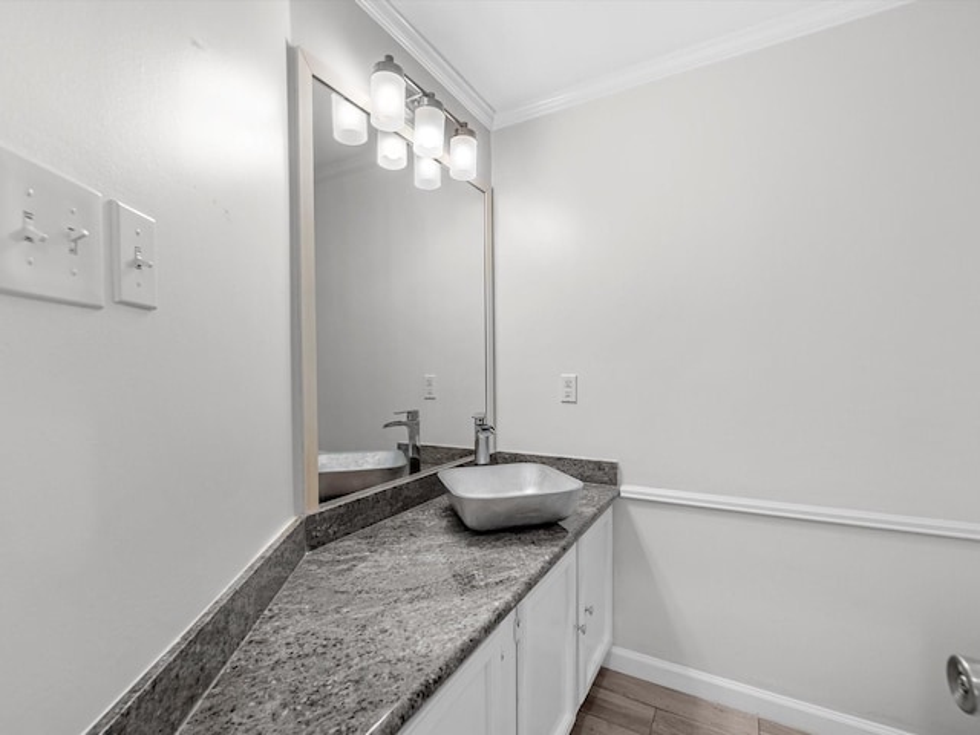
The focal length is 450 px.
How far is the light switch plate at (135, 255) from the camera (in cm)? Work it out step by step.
Endpoints: (131, 207), (135, 307)
Actual size ~ 12.5 cm
Size in pixels = sqrt((135 - 131)**2 + (307 - 207)**2) = 100 px
Distance from the camera = focal length * actual size / size in pixels = 450 * 12.5 / 100 = 56.2 cm
